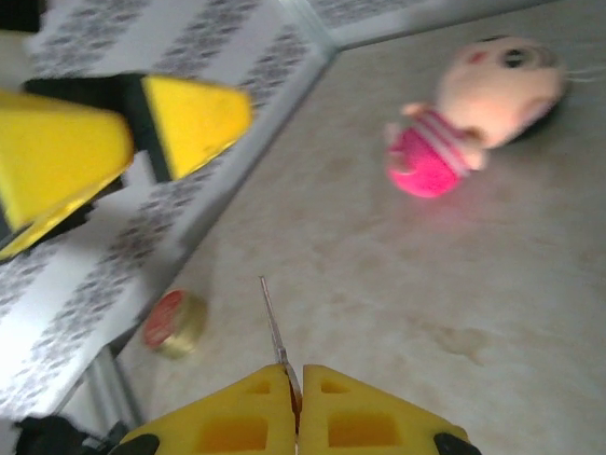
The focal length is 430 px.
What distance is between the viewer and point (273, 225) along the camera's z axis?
24.88 inches

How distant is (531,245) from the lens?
1.171ft

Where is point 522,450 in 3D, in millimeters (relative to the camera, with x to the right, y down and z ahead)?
(143, 146, 278)

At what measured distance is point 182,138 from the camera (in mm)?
226

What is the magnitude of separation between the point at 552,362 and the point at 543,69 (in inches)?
9.39

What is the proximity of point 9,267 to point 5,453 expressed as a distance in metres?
0.35

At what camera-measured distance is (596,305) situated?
30.0 centimetres

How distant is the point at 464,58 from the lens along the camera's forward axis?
0.41 m

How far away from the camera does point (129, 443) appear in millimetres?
61

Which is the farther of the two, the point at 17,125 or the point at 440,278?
the point at 440,278

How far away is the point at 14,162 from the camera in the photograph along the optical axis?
110mm

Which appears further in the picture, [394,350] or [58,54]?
[58,54]

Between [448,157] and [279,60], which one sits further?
[279,60]

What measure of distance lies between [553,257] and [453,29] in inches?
16.75

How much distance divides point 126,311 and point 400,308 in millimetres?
564

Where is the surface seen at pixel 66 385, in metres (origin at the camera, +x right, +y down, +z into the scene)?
(-0.424, 0.283, 0.738)

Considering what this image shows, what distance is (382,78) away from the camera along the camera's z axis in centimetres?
68.1

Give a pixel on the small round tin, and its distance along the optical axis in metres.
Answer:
[174,322], 0.571 metres
